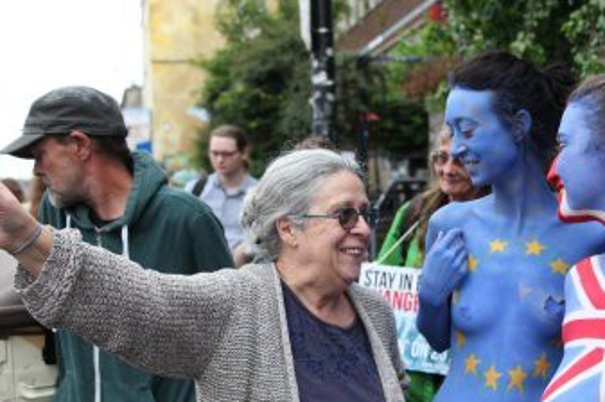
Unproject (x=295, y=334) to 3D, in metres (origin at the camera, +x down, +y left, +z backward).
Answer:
(0.30, 0.02, -1.90)

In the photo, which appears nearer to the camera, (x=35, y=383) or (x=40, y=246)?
(x=40, y=246)

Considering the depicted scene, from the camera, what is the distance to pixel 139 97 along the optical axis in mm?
68688

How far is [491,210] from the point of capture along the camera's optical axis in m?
2.24

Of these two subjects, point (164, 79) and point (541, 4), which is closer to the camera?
point (541, 4)

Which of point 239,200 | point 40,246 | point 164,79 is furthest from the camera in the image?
point 164,79

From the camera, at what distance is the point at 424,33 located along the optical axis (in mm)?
7661

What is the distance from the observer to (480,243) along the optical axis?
218 cm

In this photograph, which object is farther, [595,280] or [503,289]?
[503,289]

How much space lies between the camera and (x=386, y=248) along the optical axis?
3793 millimetres

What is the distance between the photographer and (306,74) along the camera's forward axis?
59.9 feet

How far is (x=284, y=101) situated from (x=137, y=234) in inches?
645

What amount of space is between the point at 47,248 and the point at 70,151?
92 cm

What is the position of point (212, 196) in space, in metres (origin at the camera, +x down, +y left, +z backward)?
(-0.03, 0.66, -6.30)

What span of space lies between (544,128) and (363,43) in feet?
77.9

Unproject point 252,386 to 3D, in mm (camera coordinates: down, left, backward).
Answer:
(398, 108, -1809)

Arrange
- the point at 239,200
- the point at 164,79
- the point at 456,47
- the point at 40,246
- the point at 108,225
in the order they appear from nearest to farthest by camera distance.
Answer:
the point at 40,246, the point at 108,225, the point at 239,200, the point at 456,47, the point at 164,79

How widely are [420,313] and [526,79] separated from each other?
0.66 metres

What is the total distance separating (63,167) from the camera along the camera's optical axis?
2.47 metres

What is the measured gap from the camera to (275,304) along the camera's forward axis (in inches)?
74.6

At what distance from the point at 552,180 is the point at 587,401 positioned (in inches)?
19.3

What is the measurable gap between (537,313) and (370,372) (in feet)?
1.44

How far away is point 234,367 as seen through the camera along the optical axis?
71.2 inches
